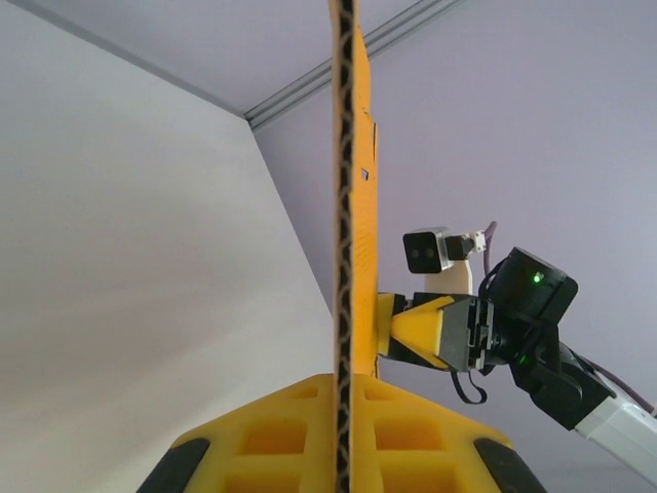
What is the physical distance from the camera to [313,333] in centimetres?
71.6

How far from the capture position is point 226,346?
0.478m

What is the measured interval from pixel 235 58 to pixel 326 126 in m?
0.238

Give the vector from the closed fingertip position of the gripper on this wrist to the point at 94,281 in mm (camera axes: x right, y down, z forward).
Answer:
(-204, -3, 258)

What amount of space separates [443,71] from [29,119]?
66.7 cm

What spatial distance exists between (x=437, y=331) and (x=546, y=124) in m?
0.586

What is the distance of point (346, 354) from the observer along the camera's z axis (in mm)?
66

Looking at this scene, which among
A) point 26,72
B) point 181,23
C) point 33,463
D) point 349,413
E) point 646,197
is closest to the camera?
point 349,413

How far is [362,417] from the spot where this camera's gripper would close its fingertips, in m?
0.024

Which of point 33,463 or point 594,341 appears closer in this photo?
point 33,463

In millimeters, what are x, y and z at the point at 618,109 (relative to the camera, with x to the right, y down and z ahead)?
(490, -229, 664)

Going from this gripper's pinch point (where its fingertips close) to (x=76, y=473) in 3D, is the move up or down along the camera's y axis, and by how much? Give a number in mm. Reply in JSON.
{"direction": "down", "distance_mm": 121}

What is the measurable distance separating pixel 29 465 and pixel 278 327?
379mm

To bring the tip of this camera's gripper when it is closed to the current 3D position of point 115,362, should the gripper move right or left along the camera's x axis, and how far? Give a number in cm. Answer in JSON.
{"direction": "left", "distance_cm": 17.8}

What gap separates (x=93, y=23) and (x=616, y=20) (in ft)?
2.585

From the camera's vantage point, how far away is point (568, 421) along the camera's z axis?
346mm

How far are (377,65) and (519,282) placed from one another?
1.946ft

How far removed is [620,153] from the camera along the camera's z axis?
0.666 m

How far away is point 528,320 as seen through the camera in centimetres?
34.9

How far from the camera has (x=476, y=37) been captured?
73.3 centimetres

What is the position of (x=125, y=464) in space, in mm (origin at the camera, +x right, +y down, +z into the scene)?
(-153, 167, 306)

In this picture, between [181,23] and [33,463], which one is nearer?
[33,463]

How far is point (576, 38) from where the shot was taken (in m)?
0.680

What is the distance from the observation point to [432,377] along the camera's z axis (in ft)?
2.567

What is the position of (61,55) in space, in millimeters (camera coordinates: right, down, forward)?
(-282, -203, 426)

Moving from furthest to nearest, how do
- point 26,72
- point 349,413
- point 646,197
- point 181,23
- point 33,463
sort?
1. point 646,197
2. point 181,23
3. point 26,72
4. point 33,463
5. point 349,413

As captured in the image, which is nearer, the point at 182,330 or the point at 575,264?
the point at 182,330
